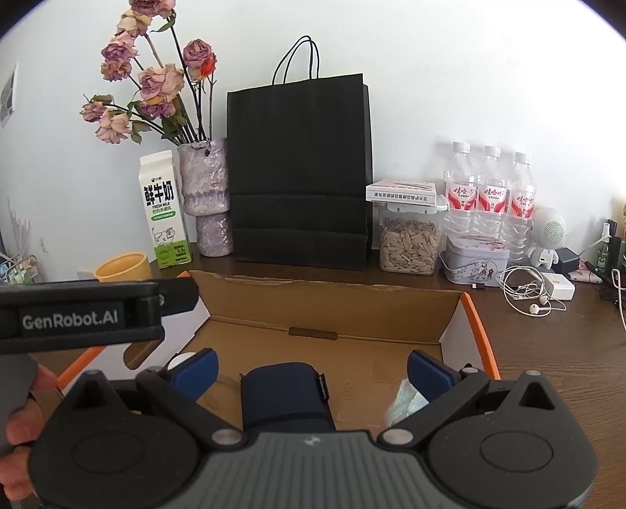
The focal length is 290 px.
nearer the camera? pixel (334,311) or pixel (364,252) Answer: pixel (334,311)
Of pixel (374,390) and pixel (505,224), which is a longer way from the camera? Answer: pixel (505,224)
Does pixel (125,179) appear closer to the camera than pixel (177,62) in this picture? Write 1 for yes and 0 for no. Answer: 0
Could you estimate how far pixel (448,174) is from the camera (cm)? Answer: 46.0
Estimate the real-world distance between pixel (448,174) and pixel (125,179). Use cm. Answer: 84.1
